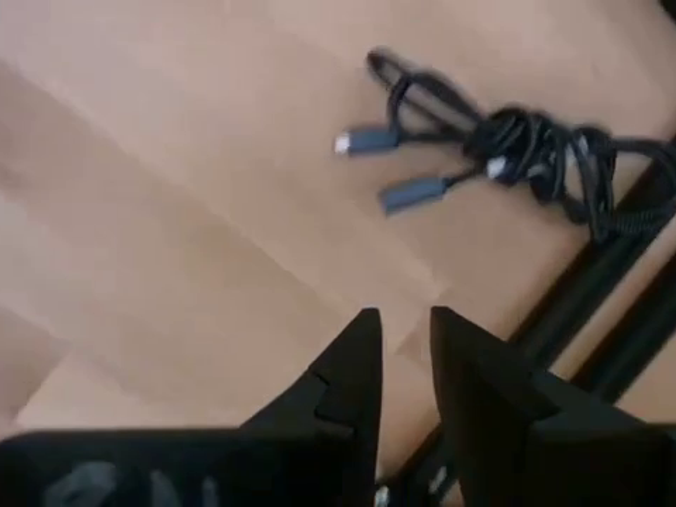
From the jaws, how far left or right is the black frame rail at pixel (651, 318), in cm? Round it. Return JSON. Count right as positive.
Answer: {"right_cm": 16}
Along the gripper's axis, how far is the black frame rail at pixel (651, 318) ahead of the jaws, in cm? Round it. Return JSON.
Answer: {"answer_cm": 15}
